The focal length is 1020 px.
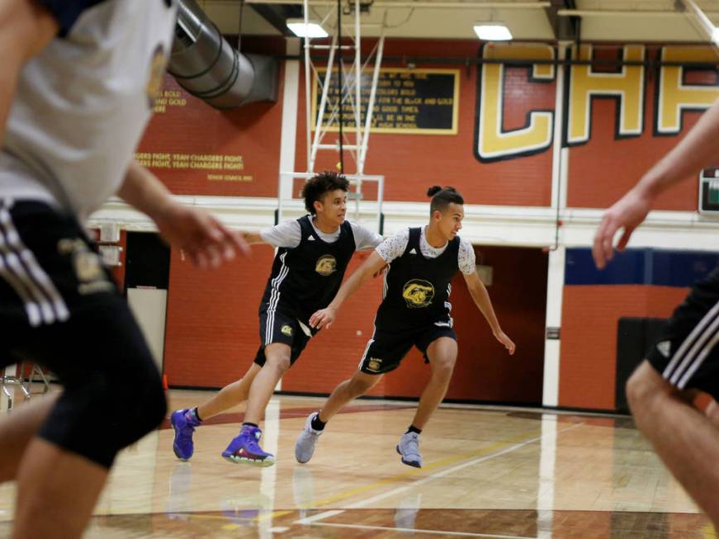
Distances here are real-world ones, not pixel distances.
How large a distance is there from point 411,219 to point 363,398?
2.87m

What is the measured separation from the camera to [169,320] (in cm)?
1616

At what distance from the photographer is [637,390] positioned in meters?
2.09

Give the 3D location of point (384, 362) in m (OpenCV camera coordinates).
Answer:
(0.16, 0.60, 6.59)

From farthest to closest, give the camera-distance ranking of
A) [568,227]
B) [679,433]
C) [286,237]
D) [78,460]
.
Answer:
[568,227] > [286,237] > [679,433] > [78,460]

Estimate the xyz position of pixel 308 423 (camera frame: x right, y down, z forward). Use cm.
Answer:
(-33, 99, 658)

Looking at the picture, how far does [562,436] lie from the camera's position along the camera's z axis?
1059cm

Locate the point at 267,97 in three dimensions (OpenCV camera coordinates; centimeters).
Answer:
(-144, -267, 1583)

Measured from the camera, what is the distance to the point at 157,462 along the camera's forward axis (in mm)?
6128

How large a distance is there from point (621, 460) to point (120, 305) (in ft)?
23.1

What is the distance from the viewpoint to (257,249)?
1567cm

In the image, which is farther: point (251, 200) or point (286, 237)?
point (251, 200)

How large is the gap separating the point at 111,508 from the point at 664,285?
1200cm

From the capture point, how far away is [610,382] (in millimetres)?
15186

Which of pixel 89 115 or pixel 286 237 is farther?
pixel 286 237

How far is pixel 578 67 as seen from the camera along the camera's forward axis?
609 inches

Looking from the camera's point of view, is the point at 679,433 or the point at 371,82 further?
the point at 371,82

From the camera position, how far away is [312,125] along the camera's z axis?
15.8m

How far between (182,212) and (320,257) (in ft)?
14.1

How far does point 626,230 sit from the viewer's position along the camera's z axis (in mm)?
2061

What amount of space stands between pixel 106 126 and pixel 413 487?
4344 mm

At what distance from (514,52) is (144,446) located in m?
10.5

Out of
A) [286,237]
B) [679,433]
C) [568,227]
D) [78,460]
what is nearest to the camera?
[78,460]
